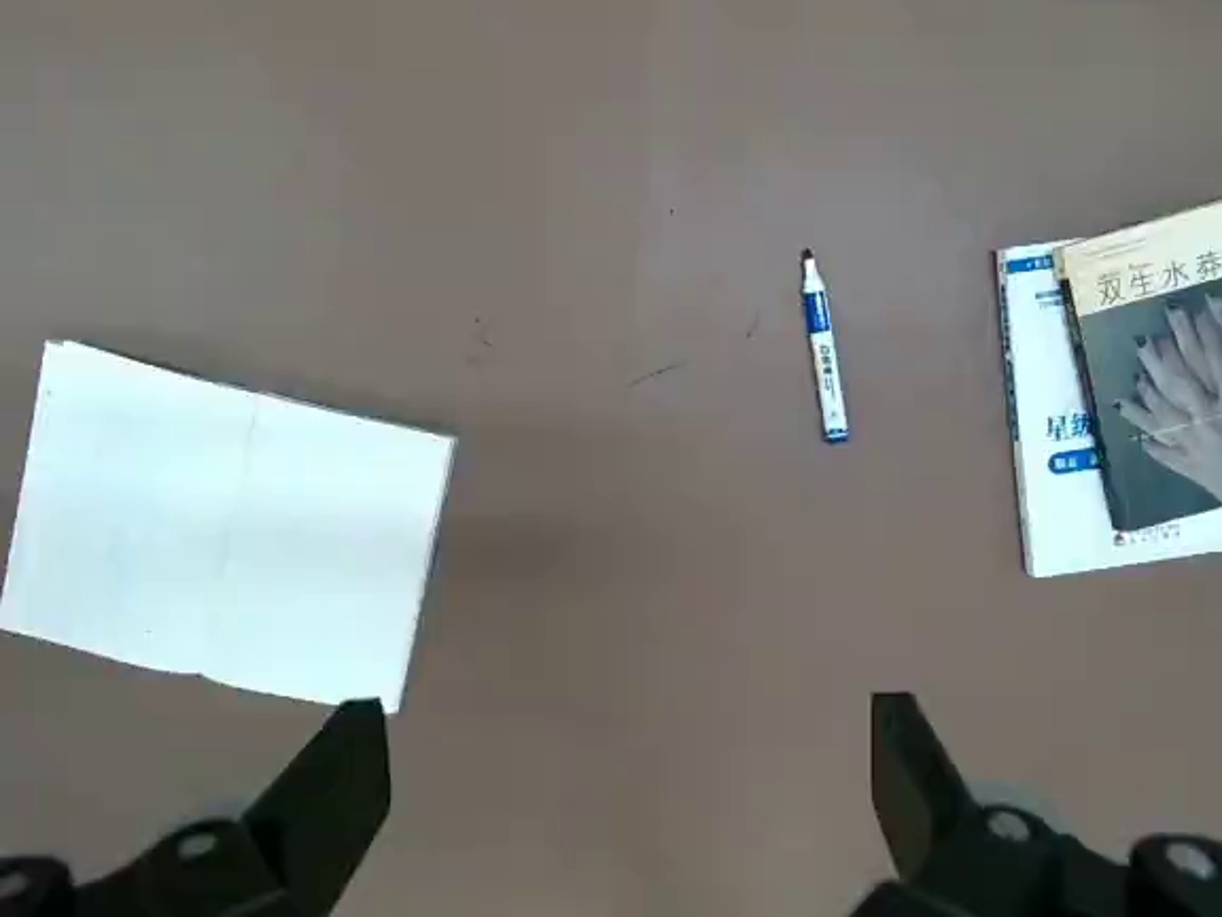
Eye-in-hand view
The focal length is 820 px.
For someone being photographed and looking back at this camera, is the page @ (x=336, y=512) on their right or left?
right
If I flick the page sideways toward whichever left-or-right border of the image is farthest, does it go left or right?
right
